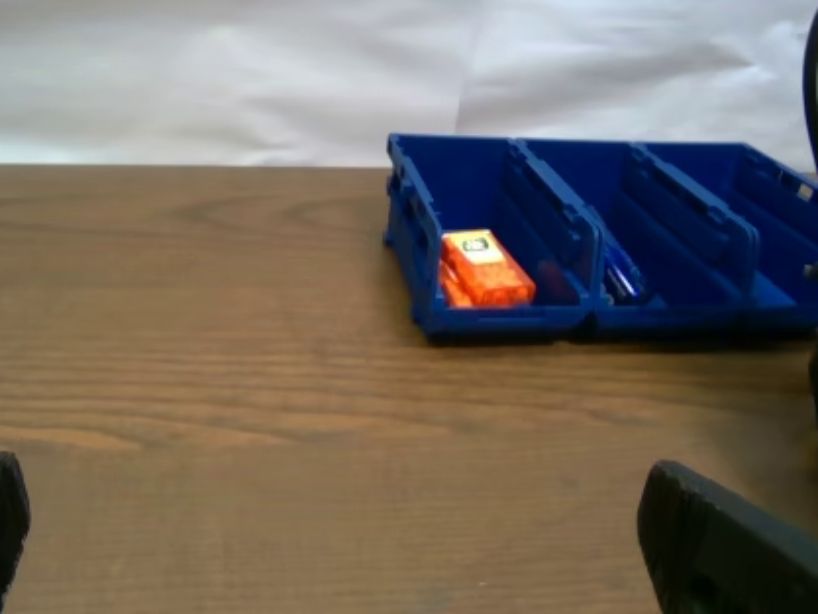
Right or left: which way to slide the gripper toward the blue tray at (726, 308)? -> right
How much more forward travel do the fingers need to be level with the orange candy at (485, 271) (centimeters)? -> 28.3 cm
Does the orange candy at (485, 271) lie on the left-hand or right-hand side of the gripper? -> right
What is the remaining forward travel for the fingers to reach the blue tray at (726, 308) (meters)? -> 0.280 m
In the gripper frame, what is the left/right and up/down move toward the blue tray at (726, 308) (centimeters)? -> right: 23.3 cm, then down: 12.5 cm
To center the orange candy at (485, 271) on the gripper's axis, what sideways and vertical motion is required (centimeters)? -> right: 8.3 cm, then down: 10.6 cm
